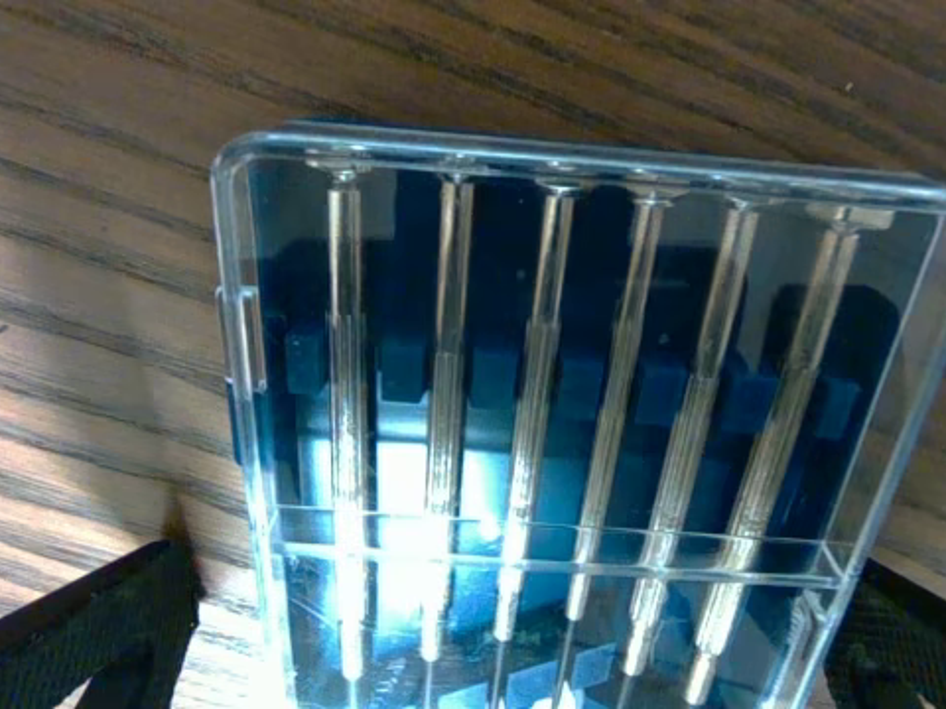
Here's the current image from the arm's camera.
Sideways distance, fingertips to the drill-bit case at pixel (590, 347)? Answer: Right 1.0 centimetres
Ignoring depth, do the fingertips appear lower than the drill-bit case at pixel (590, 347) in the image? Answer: Yes
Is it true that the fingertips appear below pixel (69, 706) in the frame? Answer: No
